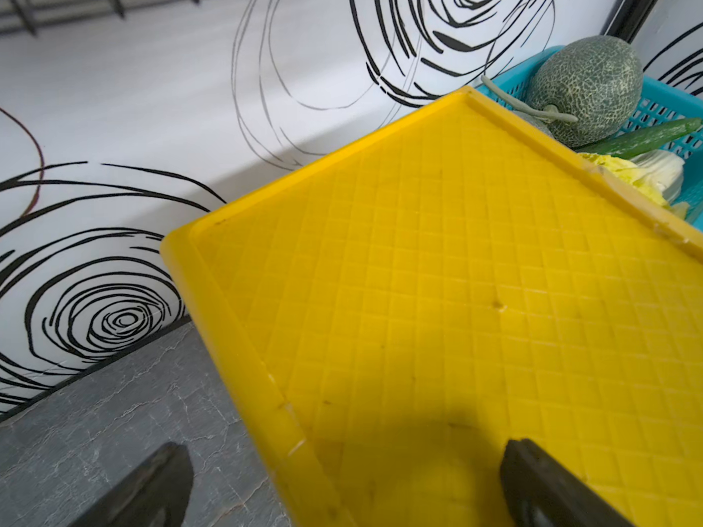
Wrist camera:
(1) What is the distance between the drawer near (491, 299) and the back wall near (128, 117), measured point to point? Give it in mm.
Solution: About 264 mm, straight-line.
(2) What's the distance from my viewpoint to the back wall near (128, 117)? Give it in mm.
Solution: It's about 237 mm away.
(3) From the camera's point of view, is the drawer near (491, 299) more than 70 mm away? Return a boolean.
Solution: true
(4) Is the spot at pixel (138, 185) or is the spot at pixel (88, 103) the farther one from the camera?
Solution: The spot at pixel (138, 185) is farther.
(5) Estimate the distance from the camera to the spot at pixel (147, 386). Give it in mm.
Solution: Somewhere near 321 mm.
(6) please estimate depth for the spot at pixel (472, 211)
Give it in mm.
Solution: Close to 150 mm.
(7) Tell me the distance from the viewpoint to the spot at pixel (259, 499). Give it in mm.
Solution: That's 275 mm.
